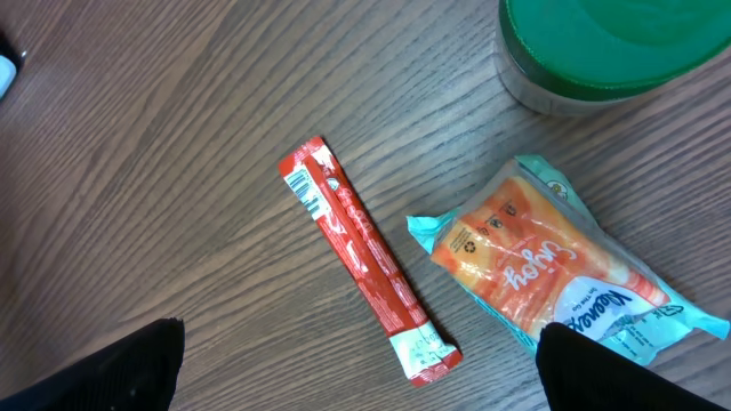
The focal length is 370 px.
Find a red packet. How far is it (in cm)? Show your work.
Pixel: (311, 170)
Edge pixels: (296, 150), (441, 377)
Apparent span = sqrt((441 - 296)^2 + (377 - 150)^2) = 269 px
True span: about 15.7 cm
Depth = focal length * true span / apparent span = 370 * 15.7 / 269 = 21.6 cm
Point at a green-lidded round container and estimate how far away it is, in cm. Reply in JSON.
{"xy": [589, 50], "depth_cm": 10.5}
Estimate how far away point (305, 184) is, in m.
0.221
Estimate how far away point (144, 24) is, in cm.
25.5
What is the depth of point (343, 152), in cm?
22.2
